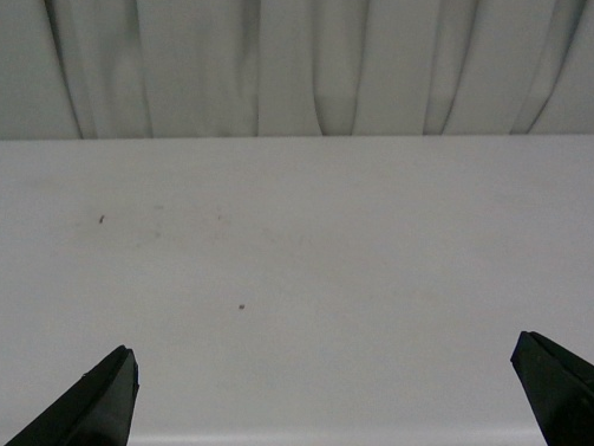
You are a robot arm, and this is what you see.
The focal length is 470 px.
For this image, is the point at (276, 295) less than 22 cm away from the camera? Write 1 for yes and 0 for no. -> 0
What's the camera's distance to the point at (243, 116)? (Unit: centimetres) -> Approx. 64.7 cm.
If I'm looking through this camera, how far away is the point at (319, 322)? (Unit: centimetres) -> Approx. 39.4 cm.
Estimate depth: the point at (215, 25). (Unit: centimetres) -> Approx. 58.1 cm.
